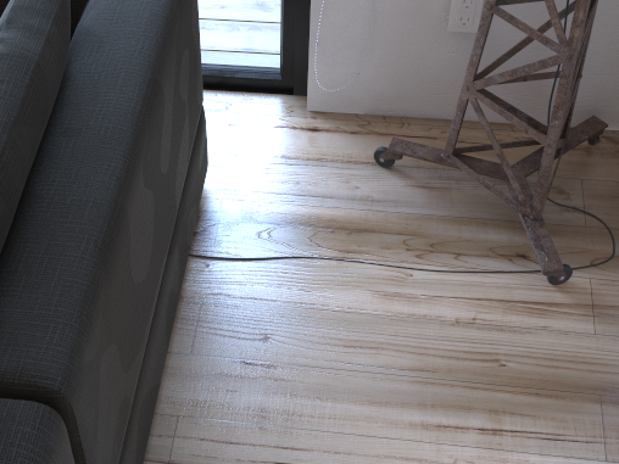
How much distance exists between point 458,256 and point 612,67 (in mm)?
531

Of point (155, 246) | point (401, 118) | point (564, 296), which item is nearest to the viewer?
point (155, 246)

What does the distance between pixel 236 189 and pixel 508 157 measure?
59cm

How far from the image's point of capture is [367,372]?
2.02 metres

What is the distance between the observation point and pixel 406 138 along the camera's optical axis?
2.46 metres

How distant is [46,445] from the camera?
1.24 metres

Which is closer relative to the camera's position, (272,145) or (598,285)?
(598,285)

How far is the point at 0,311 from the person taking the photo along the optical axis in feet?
4.42

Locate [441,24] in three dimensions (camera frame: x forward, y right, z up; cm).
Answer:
(233, 27, 43)

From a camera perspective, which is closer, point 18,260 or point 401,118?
point 18,260

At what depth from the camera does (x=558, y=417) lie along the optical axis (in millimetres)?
1963

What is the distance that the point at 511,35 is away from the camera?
2334 millimetres

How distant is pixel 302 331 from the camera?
2077 millimetres

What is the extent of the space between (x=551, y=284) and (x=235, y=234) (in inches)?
25.0

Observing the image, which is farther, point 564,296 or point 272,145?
point 272,145

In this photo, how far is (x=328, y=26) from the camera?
2349mm

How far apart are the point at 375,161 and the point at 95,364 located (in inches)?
44.5

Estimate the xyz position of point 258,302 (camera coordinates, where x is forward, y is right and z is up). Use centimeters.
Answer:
(212, -10, -14)

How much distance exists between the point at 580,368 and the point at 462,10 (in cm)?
76

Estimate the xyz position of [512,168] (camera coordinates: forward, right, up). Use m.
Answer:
(2.29, 0.41, 0.13)

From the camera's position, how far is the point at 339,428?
1929 millimetres

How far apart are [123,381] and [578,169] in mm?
1226

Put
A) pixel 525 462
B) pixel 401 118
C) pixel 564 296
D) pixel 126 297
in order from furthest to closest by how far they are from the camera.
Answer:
pixel 401 118 > pixel 564 296 > pixel 525 462 > pixel 126 297
